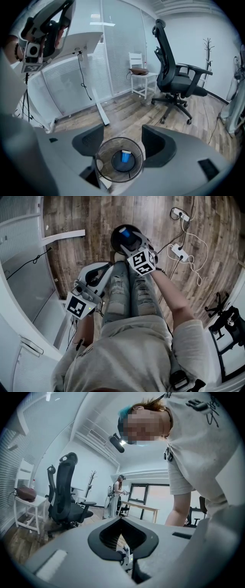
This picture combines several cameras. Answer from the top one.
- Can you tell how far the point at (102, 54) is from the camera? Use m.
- 0.816 m from the camera.
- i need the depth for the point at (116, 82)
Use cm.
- 115.0 cm from the camera.
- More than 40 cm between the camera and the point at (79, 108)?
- Yes.
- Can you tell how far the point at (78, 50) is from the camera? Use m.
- I'd estimate 0.386 m.
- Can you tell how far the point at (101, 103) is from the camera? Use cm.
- Close to 108.9 cm.
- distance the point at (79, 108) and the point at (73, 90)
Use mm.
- 349 mm or so.
